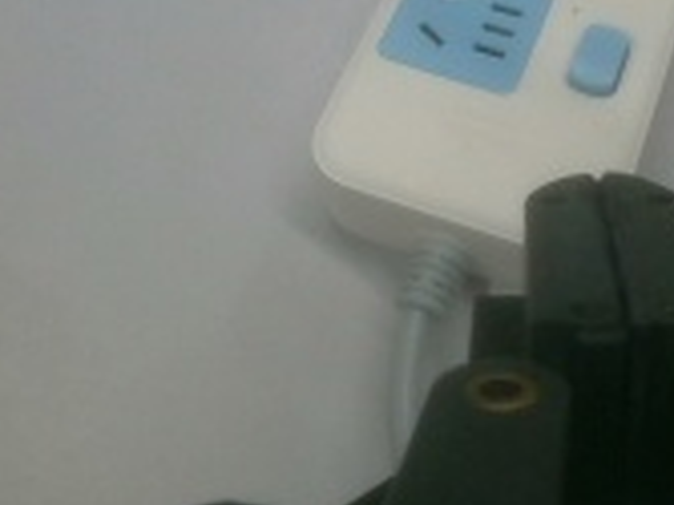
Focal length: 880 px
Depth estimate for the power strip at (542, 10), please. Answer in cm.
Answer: Close to 20.4 cm.
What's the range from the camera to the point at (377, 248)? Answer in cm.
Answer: Depth: 21.7 cm.
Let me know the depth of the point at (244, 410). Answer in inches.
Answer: About 8.1 in.
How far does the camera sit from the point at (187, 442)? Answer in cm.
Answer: Close to 20.6 cm.
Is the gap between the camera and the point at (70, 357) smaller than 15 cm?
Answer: no
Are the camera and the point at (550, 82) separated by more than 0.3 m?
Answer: no
